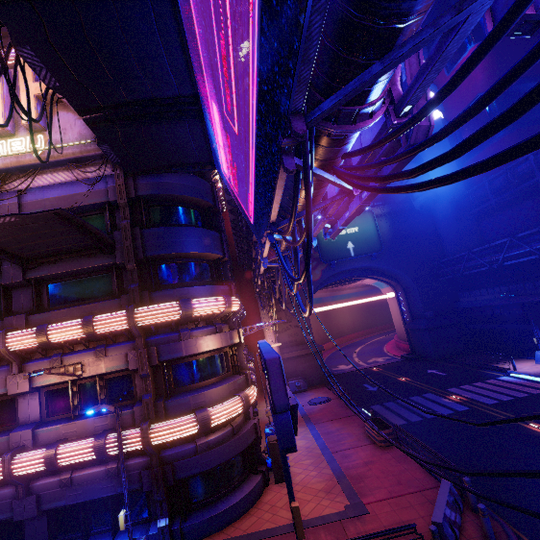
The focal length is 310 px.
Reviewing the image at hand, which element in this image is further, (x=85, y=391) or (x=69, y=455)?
(x=85, y=391)

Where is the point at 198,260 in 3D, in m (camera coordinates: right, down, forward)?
(-3.69, -0.48, 15.58)

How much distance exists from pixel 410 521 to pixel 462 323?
30.1 meters

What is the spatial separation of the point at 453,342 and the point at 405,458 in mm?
24586

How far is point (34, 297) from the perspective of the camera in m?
13.3

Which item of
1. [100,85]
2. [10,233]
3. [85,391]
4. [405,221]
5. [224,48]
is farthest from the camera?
[405,221]

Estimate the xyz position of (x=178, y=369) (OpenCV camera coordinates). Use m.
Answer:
(-4.22, 4.53, 13.94)

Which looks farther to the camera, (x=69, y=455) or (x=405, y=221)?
(x=405, y=221)

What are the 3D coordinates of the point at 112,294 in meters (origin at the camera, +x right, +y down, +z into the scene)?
(-7.39, 1.14, 14.14)

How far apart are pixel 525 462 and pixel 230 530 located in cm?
1282

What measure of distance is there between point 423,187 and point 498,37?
5.49ft

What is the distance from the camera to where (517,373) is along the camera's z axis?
25.2m

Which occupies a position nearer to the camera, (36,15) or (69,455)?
(36,15)

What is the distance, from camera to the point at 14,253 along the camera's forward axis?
12431 millimetres

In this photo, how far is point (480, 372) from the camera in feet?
91.7

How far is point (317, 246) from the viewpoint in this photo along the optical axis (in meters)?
36.2

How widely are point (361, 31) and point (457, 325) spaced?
3925 centimetres

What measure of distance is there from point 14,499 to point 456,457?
62.9 ft

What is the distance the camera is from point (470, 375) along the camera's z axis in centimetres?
2769

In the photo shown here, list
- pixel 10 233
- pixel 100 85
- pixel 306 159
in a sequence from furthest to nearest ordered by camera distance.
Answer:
pixel 10 233
pixel 100 85
pixel 306 159

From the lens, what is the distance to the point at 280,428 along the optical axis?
5.27 m

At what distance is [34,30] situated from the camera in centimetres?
708

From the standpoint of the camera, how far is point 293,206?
7.18 m
